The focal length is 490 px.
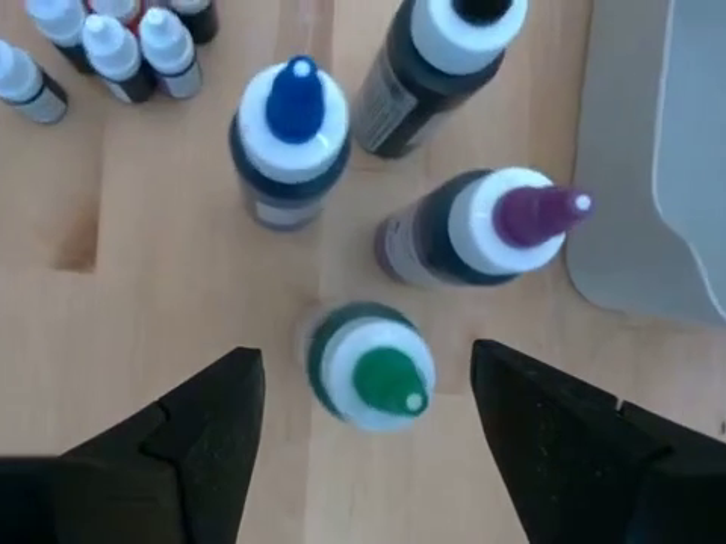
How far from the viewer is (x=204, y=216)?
20.4 cm

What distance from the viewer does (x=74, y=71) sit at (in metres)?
0.19

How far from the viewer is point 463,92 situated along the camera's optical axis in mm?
150

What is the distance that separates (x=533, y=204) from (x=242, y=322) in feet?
0.44

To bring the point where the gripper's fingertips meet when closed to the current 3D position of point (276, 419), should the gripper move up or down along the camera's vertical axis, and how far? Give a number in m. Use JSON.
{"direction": "down", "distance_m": 0.045}

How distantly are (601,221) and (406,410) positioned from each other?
148mm

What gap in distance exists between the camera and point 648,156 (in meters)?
0.18

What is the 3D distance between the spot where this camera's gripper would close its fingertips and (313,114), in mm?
56

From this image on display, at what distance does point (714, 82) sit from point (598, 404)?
24.5 centimetres

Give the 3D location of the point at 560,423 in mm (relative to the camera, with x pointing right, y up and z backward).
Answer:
(30, -23, -77)

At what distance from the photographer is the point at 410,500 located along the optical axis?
0.727 feet

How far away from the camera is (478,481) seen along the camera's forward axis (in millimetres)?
228

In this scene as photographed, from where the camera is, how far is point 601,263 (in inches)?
8.39

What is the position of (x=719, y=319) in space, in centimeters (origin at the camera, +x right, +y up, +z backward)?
(11.4, -1.5, -16.7)

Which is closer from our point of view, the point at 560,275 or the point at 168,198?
the point at 168,198

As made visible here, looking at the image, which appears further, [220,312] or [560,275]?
[560,275]

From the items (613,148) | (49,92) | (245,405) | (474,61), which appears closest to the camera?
(245,405)

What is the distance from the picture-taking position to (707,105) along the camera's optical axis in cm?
25.0

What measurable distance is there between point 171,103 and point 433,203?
4.95 inches

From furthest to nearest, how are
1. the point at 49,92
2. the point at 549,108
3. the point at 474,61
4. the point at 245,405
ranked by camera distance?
the point at 549,108 > the point at 49,92 > the point at 474,61 > the point at 245,405

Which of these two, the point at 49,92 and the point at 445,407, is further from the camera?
the point at 445,407

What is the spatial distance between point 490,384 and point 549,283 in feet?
0.49

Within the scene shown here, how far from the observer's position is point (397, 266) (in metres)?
0.19

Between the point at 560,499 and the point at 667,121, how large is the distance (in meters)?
0.23

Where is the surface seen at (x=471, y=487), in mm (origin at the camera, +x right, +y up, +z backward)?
(49, -98, -227)

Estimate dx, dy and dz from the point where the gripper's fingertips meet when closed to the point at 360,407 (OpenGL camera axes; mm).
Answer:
(-2, -12, -5)

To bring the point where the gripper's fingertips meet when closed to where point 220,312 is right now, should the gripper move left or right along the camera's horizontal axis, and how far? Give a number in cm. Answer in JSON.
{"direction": "left", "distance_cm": 6.3}
